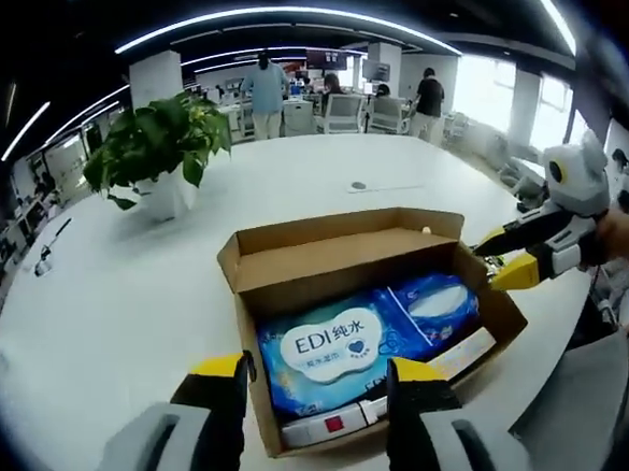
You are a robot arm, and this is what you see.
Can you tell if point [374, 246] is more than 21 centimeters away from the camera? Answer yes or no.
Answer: Yes.
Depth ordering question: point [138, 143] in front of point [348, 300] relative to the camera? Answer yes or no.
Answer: No.
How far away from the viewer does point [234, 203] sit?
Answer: Around 51.1 centimeters.
